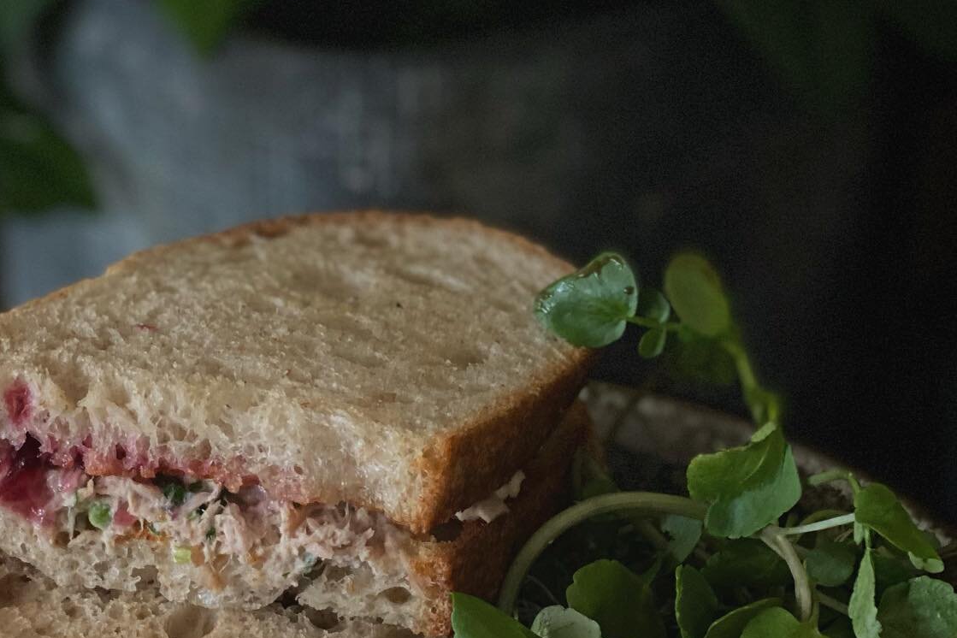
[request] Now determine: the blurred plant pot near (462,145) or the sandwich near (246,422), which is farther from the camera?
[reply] the blurred plant pot
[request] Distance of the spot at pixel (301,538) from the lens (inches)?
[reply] 16.1 inches
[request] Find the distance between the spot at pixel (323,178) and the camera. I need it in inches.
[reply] 25.9 inches
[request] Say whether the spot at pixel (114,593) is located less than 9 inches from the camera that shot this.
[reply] no
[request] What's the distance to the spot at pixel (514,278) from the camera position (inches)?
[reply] 18.7 inches
